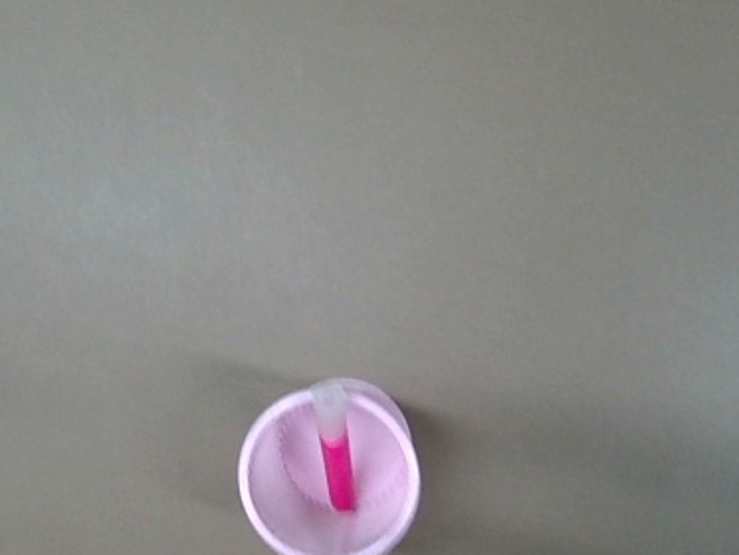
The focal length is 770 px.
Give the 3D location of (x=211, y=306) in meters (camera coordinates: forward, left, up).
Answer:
(0.477, 0.100, -0.018)

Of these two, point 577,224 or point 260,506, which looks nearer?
point 260,506

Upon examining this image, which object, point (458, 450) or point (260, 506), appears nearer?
point (260, 506)

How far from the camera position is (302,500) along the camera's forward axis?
17.75 inches

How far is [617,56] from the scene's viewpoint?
0.475 m

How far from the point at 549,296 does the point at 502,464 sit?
0.105 meters

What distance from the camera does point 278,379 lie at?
0.473 meters

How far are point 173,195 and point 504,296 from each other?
0.214 metres

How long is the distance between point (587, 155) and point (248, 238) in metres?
0.208

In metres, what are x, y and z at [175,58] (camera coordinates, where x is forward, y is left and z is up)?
(0.487, 0.122, 0.136)

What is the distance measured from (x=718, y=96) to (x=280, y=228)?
0.265 meters

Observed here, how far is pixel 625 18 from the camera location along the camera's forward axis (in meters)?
0.477

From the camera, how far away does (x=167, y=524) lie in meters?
0.471

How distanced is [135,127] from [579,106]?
0.886ft

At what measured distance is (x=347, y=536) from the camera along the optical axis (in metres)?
0.413

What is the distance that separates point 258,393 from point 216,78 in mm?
198

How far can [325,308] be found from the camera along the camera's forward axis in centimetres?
47.4

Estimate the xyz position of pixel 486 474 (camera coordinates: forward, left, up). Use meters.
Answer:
(0.465, -0.071, -0.120)

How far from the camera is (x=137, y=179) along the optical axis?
484mm

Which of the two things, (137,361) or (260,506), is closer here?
(260,506)

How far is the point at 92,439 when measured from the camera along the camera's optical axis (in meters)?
0.476
